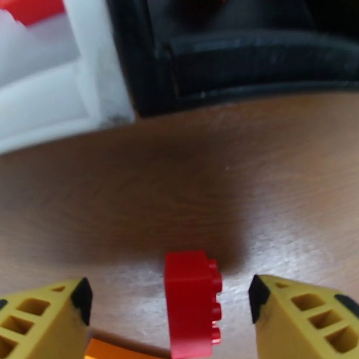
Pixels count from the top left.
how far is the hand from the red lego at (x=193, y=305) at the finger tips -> 0.011 meters
